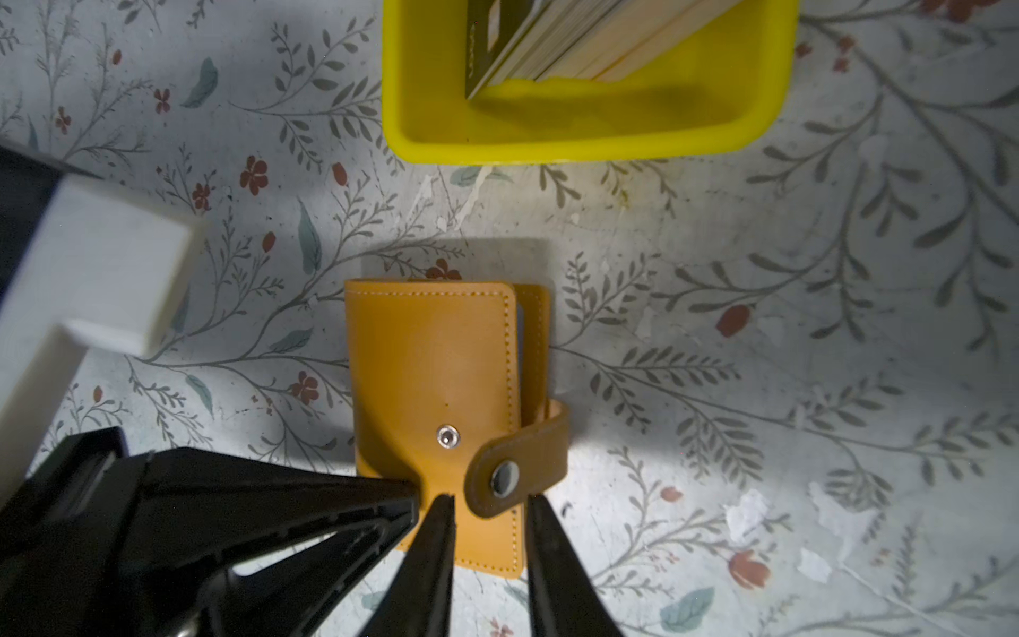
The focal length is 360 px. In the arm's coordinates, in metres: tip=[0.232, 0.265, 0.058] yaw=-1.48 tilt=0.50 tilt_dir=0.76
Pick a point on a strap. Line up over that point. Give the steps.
Strap: at (535, 447)
Going straight down, the gripper lands at: (488, 515)
Offset right in the picture ≈ 0.009 m
Offset up in the picture ≈ 0.011 m
Picture right, in the arm's axes = (cos(yaw), sin(yaw)) = (cos(-1.48), sin(-1.48)) = (0.091, -0.996)
Picture up, in the arm's axes = (-sin(yaw), cos(yaw)) = (0.996, 0.091)
Move = offset right × picture right + offset up × picture up = 0.009 × (0.091, -0.996) + 0.011 × (0.996, 0.091) = (0.012, -0.008) m
Goal = tip + move = (0.232, 0.265) + (0.012, -0.008) = (0.244, 0.257) m
Length of the move = √(0.012² + (-0.008)²) = 0.014 m
Lined up before moving (within 0.02 m)? 0.014 < 0.02, so yes
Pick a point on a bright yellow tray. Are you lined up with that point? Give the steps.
Bright yellow tray: at (621, 111)
Going straight down, the gripper lands at: (488, 515)
Offset right in the picture ≈ 0.031 m
Offset up in the picture ≈ 0.110 m
Picture right, in the arm's axes = (cos(yaw), sin(yaw)) = (cos(-1.48), sin(-1.48)) = (0.091, -0.996)
Picture up, in the arm's axes = (-sin(yaw), cos(yaw)) = (0.996, 0.091)
Move = offset right × picture right + offset up × picture up = 0.031 × (0.091, -0.996) + 0.110 × (0.996, 0.091) = (0.112, -0.021) m
Goal = tip + move = (0.232, 0.265) + (0.112, -0.021) = (0.344, 0.244) m
Length of the move = √(0.112² + (-0.021)²) = 0.114 m
Lined up (within 0.02 m)? 0.114 ≥ 0.02, so no
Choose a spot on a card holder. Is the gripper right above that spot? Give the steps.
Card holder: at (437, 356)
Going straight down, the gripper lands at: (488, 515)
Offset right in the picture ≈ -0.028 m
Offset up in the picture ≈ 0.033 m
Picture right, in the arm's axes = (cos(yaw), sin(yaw)) = (cos(-1.48), sin(-1.48)) = (0.091, -0.996)
Picture up, in the arm's axes = (-sin(yaw), cos(yaw)) = (0.996, 0.091)
Move = offset right × picture right + offset up × picture up = -0.028 × (0.091, -0.996) + 0.033 × (0.996, 0.091) = (0.030, 0.031) m
Goal = tip + move = (0.232, 0.265) + (0.030, 0.031) = (0.262, 0.296) m
Length of the move = √(0.030² + 0.031²) = 0.043 m
Lined up (within 0.02 m)? 0.043 ≥ 0.02, so no
